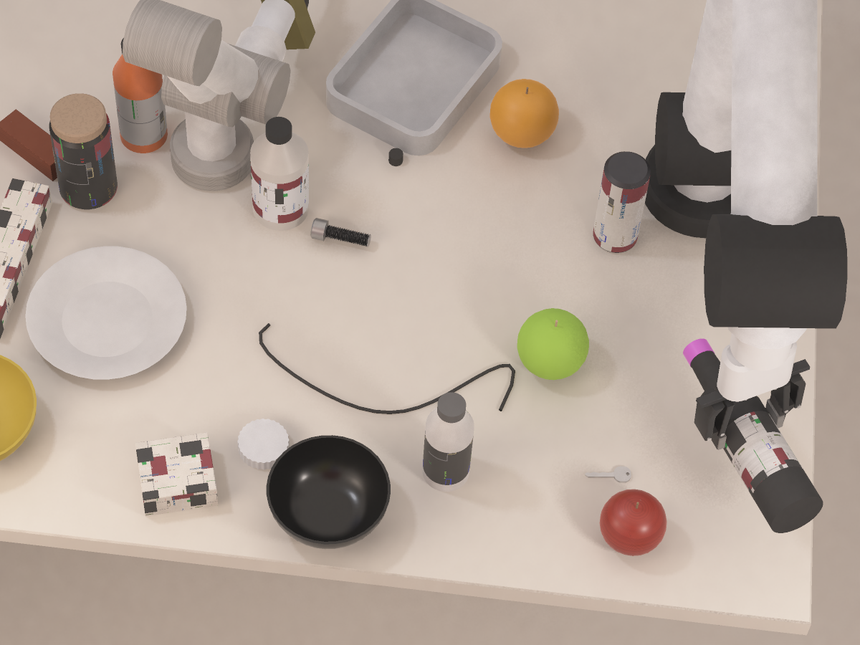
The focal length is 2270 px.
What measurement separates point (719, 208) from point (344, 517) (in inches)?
23.31

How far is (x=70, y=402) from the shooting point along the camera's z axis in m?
2.521

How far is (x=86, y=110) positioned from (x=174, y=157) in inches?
5.71

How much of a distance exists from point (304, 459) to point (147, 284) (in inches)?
11.94

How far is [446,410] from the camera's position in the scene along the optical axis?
236.9 centimetres

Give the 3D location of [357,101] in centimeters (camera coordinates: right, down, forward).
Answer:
(-8.8, -27.0, 276.6)

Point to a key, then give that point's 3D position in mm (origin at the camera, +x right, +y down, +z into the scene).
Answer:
[617,474], at (206, 168, 2494)

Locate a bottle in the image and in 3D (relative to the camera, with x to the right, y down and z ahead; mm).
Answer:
(448,443), at (19, 128, 2393)

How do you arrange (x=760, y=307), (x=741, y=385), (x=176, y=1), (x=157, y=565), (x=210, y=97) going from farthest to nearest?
1. (x=157, y=565)
2. (x=176, y=1)
3. (x=210, y=97)
4. (x=741, y=385)
5. (x=760, y=307)

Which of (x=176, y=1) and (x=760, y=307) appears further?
(x=176, y=1)

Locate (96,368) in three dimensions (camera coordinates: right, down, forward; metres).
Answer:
(-0.373, 0.052, 2.530)

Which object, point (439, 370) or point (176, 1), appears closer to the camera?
point (439, 370)

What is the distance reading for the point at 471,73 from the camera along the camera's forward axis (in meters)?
2.798

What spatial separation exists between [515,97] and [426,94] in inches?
5.49

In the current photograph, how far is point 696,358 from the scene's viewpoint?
243.1cm

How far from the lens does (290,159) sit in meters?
2.566

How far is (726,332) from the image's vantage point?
2.606 m

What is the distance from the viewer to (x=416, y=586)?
2436 mm

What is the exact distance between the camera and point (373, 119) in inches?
106.86
